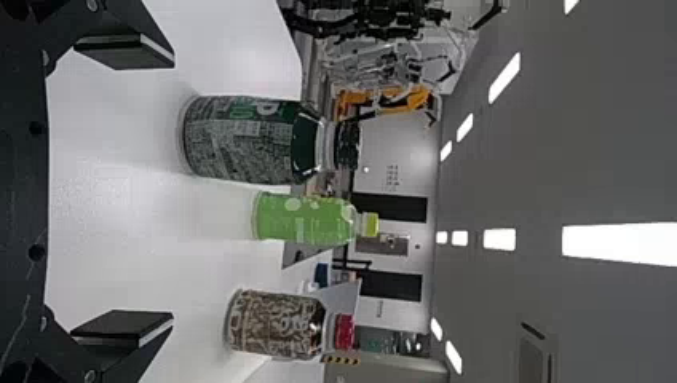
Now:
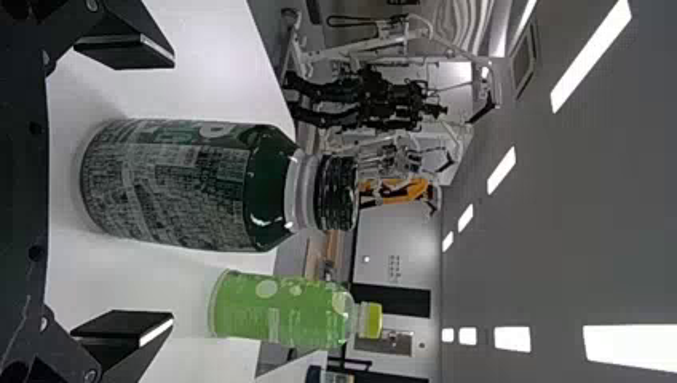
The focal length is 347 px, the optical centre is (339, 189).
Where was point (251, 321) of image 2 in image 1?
[283, 227]
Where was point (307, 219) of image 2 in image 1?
[329, 164]
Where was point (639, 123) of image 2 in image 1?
[651, 26]
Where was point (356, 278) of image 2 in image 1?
[356, 187]
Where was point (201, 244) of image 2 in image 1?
[261, 181]
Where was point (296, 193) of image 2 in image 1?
[322, 148]
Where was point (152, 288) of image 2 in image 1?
[221, 207]
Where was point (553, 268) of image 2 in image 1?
[543, 176]
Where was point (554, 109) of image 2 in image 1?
[566, 9]
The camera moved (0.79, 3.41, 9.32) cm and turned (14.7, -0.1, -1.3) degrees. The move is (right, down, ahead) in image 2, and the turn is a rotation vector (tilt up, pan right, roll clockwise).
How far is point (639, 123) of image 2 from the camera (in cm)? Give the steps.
Match in image 1: (651, 26)
Lens distortion: small
With the camera's turn undone = (651, 26) rotated by (-14.7, 0.1, 1.3) degrees = (630, 131)
Parallax in x = 630 - 639 = -9 px, too small to triangulate
Depth by eye ≈ 234.1 cm
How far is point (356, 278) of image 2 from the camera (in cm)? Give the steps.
Match in image 1: (356, 187)
Lens distortion: small
With the camera's turn undone = (356, 187) rotated by (-14.7, 0.1, 1.3) degrees = (356, 278)
Parallax in x = 356 - 356 = 0 px, too small to triangulate
Depth by eye ≈ 675.5 cm
